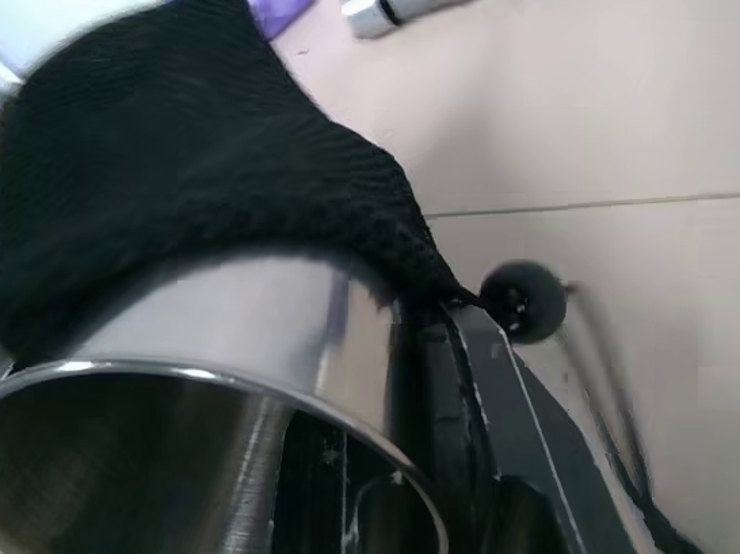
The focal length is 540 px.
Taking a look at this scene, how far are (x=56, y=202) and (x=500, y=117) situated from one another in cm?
17.1

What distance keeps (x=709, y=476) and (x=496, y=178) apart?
11.4 cm

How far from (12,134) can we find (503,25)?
0.224 metres

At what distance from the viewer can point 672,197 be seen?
15.4cm

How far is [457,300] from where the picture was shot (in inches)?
3.01

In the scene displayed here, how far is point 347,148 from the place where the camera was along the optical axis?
0.089 meters

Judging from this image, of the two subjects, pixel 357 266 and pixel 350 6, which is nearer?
pixel 357 266

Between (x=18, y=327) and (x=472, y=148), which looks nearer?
(x=18, y=327)

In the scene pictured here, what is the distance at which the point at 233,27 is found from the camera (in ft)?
0.371

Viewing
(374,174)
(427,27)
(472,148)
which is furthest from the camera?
(427,27)

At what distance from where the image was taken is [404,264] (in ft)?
0.232

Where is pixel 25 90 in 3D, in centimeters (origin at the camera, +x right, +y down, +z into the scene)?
(-6.8, -3.7, 9.9)

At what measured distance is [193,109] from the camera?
0.101m

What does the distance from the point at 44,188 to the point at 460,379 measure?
7.8 centimetres

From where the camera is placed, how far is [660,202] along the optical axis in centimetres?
15.6

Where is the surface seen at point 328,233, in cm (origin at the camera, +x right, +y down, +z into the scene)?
(-0.5, -0.5, 6.4)

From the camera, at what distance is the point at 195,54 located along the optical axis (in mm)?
107

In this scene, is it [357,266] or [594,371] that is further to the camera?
[594,371]

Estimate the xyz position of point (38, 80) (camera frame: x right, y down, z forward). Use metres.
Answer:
(-0.066, -0.039, 0.100)

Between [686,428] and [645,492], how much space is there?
17mm

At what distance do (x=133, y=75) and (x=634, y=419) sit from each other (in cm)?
13.4

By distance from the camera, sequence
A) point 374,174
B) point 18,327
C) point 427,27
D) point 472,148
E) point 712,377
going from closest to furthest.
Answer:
point 18,327
point 374,174
point 712,377
point 472,148
point 427,27

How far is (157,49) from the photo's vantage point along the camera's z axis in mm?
106
